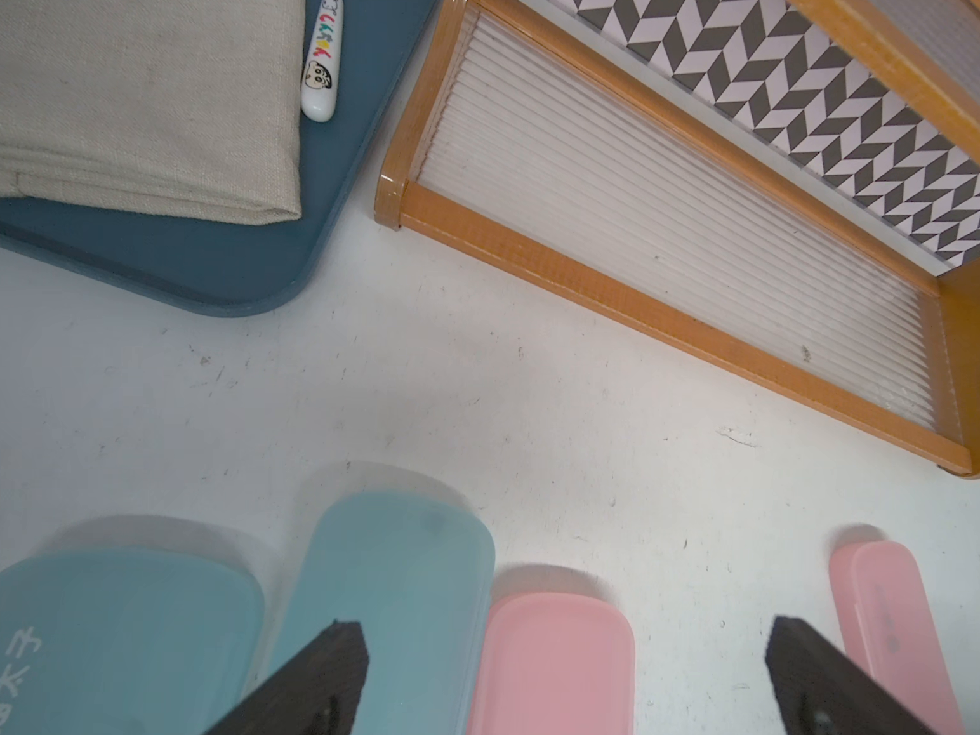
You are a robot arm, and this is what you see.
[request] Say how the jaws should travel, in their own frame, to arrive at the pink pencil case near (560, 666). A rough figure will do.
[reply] Right: 6 millimetres; down: 117 millimetres; forward: 65 millimetres
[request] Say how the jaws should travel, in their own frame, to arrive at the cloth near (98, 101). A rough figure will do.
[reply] Left: 189 millimetres; up: 108 millimetres; forward: 150 millimetres
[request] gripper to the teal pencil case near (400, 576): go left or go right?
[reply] Left
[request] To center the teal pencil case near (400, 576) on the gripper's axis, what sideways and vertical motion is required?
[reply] Left: 64 millimetres; down: 65 millimetres
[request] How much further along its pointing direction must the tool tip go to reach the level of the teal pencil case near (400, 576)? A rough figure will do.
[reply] 70 millimetres
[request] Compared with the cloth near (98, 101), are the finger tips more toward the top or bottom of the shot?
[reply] Bottom
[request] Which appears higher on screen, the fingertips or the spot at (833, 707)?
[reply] The fingertips
